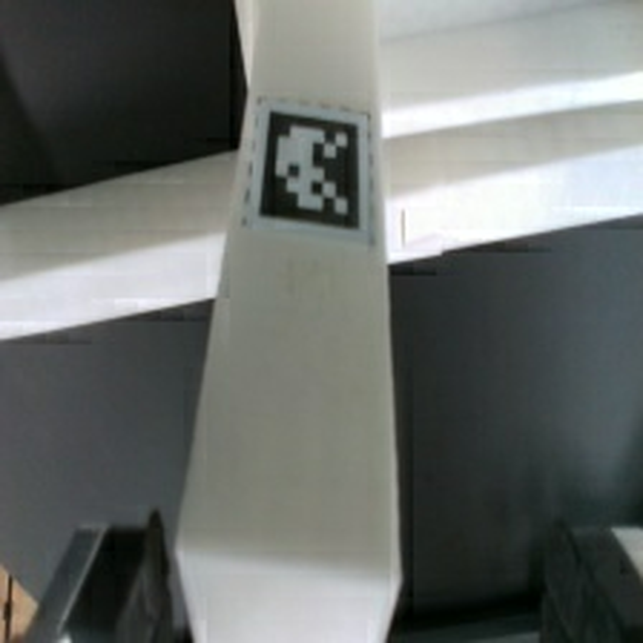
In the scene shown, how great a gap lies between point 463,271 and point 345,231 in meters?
0.160

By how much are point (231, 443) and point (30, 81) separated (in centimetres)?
17.2

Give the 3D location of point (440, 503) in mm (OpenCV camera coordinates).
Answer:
(85, 78, 337)

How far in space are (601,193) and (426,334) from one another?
10.0 cm

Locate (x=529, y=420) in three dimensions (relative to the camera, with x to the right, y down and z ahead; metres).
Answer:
(0.131, 0.038, 0.292)

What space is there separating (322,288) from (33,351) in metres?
0.245

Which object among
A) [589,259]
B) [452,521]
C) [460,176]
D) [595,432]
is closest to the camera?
[460,176]

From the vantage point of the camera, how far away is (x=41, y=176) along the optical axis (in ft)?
0.679

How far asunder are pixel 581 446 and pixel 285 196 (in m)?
0.286

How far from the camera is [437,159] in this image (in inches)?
6.66

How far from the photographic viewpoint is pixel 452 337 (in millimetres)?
257

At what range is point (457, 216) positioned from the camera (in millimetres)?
178

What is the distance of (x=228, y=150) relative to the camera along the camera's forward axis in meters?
0.200

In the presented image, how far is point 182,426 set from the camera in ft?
0.961

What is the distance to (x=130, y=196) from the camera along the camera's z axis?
0.200 m

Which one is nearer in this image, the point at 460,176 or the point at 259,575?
the point at 259,575

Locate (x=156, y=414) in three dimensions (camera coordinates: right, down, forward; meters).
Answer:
(-0.107, 0.035, 0.287)

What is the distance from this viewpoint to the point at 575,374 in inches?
10.70

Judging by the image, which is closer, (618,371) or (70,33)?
(70,33)

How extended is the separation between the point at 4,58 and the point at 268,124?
146 millimetres

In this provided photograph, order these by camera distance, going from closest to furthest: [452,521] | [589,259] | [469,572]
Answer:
[589,259] < [452,521] < [469,572]

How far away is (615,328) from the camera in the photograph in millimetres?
253

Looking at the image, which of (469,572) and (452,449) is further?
(469,572)
